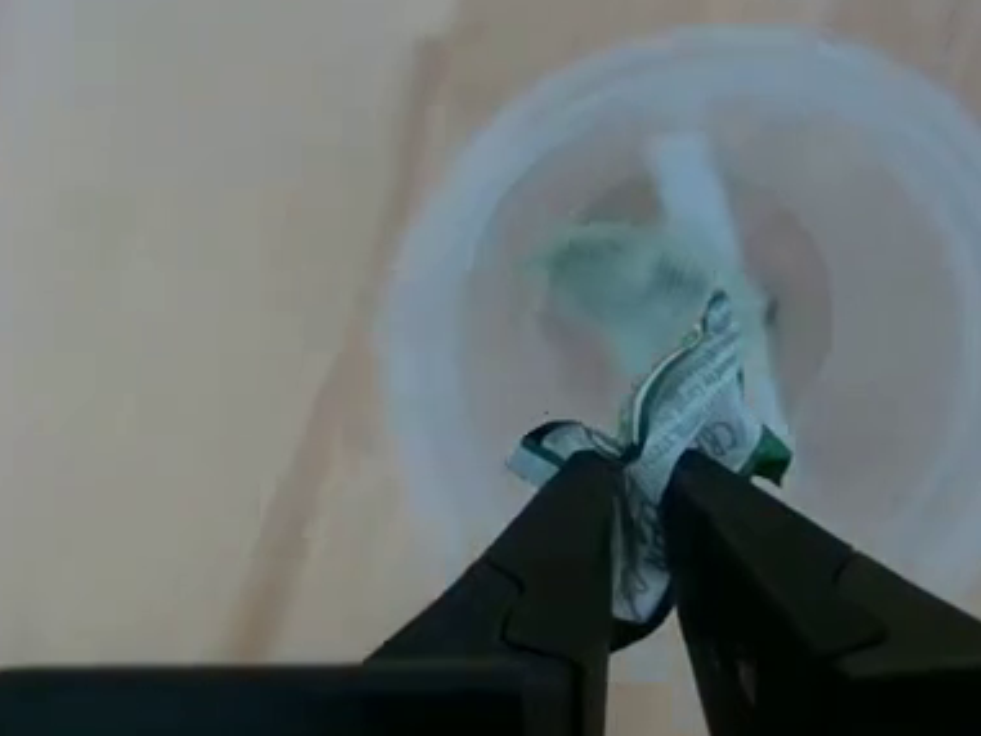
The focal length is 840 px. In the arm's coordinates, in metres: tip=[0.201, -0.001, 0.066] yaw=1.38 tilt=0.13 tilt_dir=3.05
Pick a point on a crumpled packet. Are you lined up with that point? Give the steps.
Crumpled packet: pixel (683, 431)
Going straight down, the gripper lands at: (606, 339)
Offset right in the picture ≈ 0.006 m
Offset up in the picture ≈ 0.007 m (measured in the arm's xy plane; from this camera angle, the point appears below the landing spot)
Picture right, in the arm's axes = (cos(yaw), sin(yaw)) = (cos(1.38), sin(1.38)) = (0.190, 0.982)
Picture up, in the arm's axes = (-sin(yaw), cos(yaw)) = (-0.982, 0.190)
Move = offset right × picture right + offset up × picture up = 0.006 × (0.190, 0.982) + 0.007 × (-0.982, 0.190) = (-0.006, 0.007) m
New position = tip + move = (0.201, -0.001) + (-0.006, 0.007) = (0.195, 0.006) m
Length of the move = √((-0.006)² + 0.007²) = 0.009 m
Lined up (within 0.02 m)? 0.009 < 0.02, so yes
